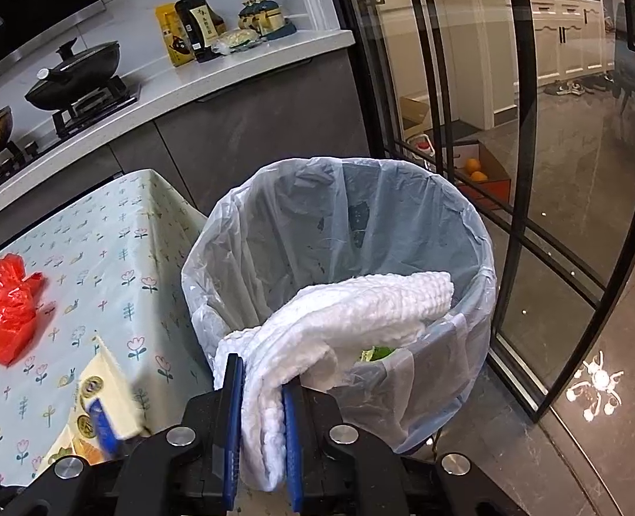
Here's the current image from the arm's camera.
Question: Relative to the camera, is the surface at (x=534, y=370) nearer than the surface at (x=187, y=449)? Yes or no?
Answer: No.

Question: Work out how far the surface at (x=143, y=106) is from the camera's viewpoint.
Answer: Roughly 0.689 meters.

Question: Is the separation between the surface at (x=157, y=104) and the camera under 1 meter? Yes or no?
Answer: Yes.

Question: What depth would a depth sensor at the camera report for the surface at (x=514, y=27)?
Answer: It's about 0.422 meters away.

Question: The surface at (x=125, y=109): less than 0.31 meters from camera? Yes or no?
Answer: No.

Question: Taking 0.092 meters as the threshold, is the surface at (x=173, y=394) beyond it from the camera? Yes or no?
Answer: Yes.

